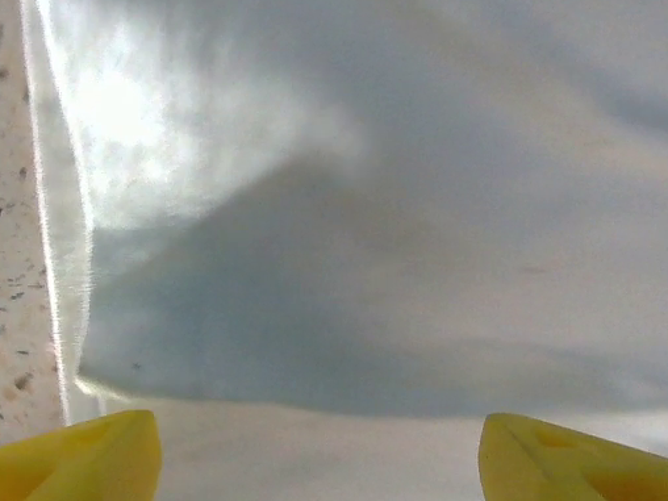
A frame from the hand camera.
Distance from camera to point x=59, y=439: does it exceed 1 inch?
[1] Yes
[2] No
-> [1] Yes
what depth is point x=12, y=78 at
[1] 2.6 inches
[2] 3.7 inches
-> [2] 3.7 inches
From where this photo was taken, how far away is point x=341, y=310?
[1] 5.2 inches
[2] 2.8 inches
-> [1] 5.2 inches
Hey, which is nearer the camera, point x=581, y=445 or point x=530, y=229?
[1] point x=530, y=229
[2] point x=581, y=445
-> [2] point x=581, y=445
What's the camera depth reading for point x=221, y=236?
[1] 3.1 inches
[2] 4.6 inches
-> [2] 4.6 inches
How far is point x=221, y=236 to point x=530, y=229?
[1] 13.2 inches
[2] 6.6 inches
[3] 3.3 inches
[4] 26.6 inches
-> [3] 3.3 inches
